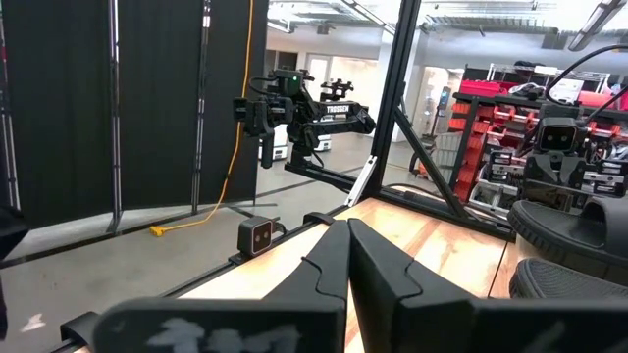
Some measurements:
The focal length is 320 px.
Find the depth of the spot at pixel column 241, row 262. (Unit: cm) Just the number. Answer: 43.7
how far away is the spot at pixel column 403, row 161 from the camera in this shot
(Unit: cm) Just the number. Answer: 369.7
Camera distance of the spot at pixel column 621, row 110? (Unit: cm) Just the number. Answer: 160.0
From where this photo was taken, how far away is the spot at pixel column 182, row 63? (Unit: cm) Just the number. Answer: 191.1
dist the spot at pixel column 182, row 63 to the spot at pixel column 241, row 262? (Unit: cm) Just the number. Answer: 182.7
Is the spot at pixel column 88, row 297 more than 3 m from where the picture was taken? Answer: No.
